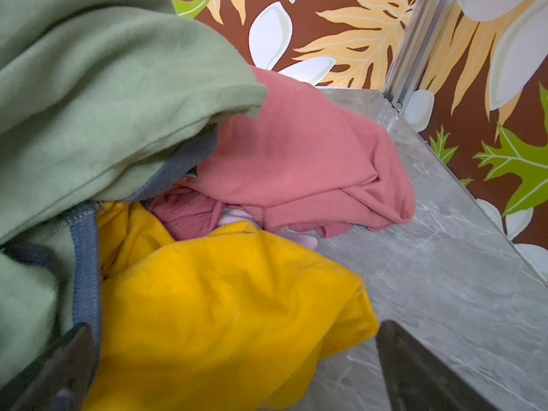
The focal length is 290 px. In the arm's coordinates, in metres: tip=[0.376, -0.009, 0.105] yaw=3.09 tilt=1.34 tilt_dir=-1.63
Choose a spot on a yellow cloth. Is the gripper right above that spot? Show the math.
Yellow cloth: at (227, 309)
Going straight down, the gripper lands at: (227, 380)
Offset right in the image ≈ -0.001 m
Offset up in the image ≈ 0.025 m
Image right, in the arm's axes = (cos(yaw), sin(yaw)) = (cos(3.09), sin(3.09)) = (-0.999, 0.052)
Image up, in the arm's axes = (-sin(yaw), cos(yaw)) = (-0.052, -0.999)
Move = offset right × image right + offset up × image up = -0.001 × (-0.999, 0.052) + 0.025 × (-0.052, -0.999) = (0.000, -0.025) m
Goal = tip + move = (0.376, -0.009) + (0.000, -0.025) = (0.376, -0.034) m
Length of the move = √(0.000² + (-0.025)²) = 0.025 m
Lined up (within 0.02 m)? 0.025 ≥ 0.02, so no
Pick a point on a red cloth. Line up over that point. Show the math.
Red cloth: at (308, 166)
Going straight down, the gripper lands at: (227, 380)
Offset right in the image ≈ 0.061 m
Offset up in the image ≈ 0.132 m
Image right, in the arm's axes = (cos(yaw), sin(yaw)) = (cos(3.09), sin(3.09)) = (-0.999, 0.052)
Image up, in the arm's axes = (-sin(yaw), cos(yaw)) = (-0.052, -0.999)
Move = offset right × image right + offset up × image up = 0.061 × (-0.999, 0.052) + 0.132 × (-0.052, -0.999) = (-0.068, -0.129) m
Goal = tip + move = (0.376, -0.009) + (-0.068, -0.129) = (0.308, -0.138) m
Length of the move = √((-0.068)² + (-0.129)²) = 0.146 m
Lined up already (within 0.02 m)? 0.146 ≥ 0.02, so no
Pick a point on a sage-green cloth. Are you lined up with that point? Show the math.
Sage-green cloth: at (20, 89)
Going straight down, the gripper lands at: (227, 380)
Offset right in the image ≈ -0.072 m
Offset up in the image ≈ 0.049 m
Image right, in the arm's axes = (cos(yaw), sin(yaw)) = (cos(3.09), sin(3.09)) = (-0.999, 0.052)
Image up, in the arm's axes = (-sin(yaw), cos(yaw)) = (-0.052, -0.999)
Move = offset right × image right + offset up × image up = -0.072 × (-0.999, 0.052) + 0.049 × (-0.052, -0.999) = (0.069, -0.053) m
Goal = tip + move = (0.376, -0.009) + (0.069, -0.053) = (0.445, -0.062) m
Length of the move = √(0.069² + (-0.053)²) = 0.087 m
Lined up (within 0.02 m)? 0.087 ≥ 0.02, so no
